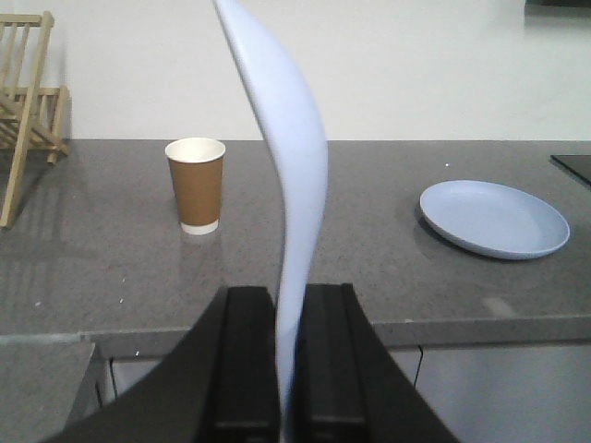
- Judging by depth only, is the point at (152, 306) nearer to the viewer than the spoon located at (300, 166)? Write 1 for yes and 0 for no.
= 0
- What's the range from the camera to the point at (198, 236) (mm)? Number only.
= 702
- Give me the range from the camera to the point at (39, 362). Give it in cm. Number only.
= 49.6
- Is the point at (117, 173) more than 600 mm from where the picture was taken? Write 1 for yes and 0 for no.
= 1
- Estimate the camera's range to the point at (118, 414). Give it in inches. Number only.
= 2.7
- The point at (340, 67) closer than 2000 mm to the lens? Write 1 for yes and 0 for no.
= 1
